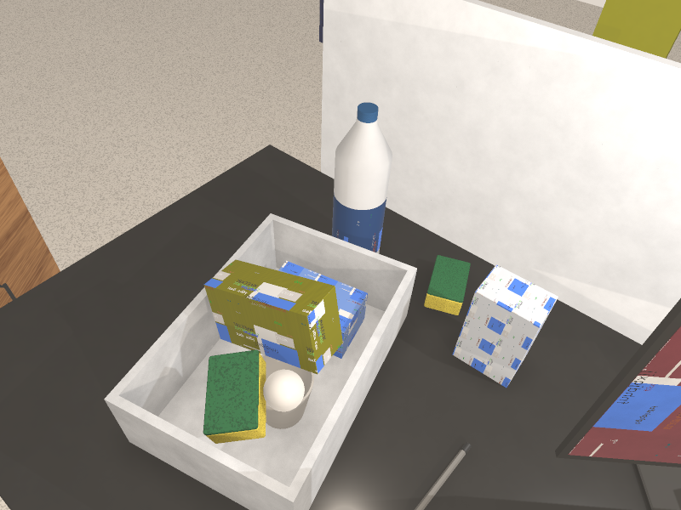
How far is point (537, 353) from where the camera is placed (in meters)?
0.835

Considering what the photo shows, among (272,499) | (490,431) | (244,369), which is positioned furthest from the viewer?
(490,431)

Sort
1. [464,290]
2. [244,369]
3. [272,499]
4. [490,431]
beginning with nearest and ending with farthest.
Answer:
[272,499] → [244,369] → [490,431] → [464,290]

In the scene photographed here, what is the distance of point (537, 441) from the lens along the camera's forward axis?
73.2 cm

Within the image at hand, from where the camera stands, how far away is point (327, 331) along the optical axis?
26.30 inches

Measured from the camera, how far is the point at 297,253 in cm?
88.0

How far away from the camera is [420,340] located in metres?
0.842

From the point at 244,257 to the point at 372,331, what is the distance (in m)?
0.239

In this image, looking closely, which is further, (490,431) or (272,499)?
(490,431)

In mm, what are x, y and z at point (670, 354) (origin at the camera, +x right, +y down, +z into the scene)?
(272, 83, 427)

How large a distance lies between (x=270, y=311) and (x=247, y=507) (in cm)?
25.0

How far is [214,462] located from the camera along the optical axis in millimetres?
586

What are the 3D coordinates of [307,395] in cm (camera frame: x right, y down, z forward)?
(-4.3, 18.3, 67.2)

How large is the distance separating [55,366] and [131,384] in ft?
0.724

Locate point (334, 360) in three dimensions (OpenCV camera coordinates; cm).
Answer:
(-0.9, 16.5, 80.6)

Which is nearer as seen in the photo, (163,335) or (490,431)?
(163,335)

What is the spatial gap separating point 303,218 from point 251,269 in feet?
1.094

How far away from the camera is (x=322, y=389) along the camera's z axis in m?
0.770

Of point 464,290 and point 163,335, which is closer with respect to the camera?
point 163,335

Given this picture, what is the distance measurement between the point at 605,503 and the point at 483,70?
744 mm

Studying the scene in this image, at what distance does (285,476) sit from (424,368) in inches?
10.41

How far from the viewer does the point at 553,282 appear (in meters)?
1.155

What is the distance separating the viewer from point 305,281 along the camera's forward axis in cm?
67.7
